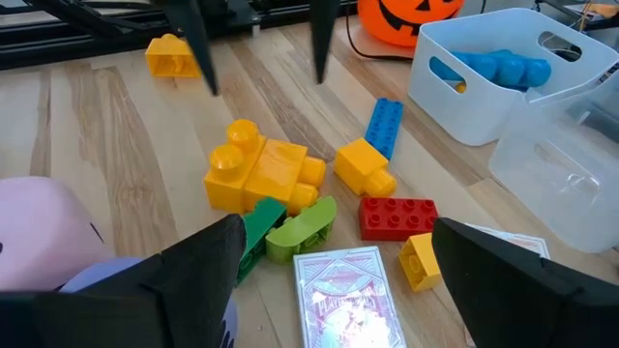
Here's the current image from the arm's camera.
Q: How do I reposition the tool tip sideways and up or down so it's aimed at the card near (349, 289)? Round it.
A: right 2 cm, down 10 cm
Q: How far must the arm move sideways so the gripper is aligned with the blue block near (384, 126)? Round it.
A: right 7 cm
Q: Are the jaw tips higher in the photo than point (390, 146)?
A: no
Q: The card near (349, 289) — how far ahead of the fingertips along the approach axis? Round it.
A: 8 cm
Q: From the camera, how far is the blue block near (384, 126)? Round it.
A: 35 cm
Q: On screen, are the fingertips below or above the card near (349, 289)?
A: above
